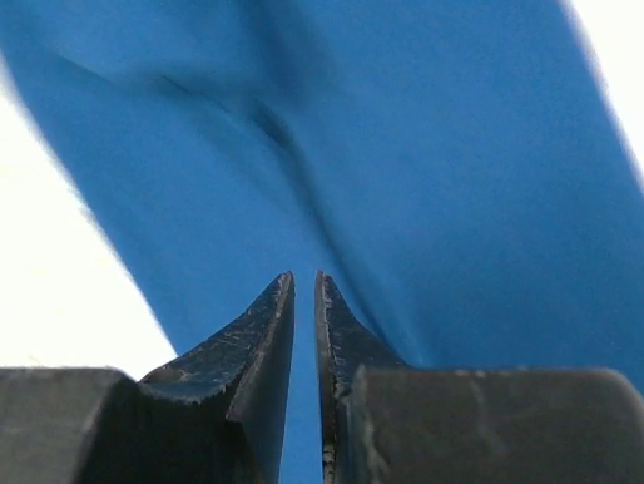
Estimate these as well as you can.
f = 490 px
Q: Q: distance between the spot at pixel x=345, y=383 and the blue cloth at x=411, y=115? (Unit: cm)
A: 13.3
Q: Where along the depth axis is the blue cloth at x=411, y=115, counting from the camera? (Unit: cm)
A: 18.3
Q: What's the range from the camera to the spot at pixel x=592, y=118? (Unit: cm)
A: 16.9
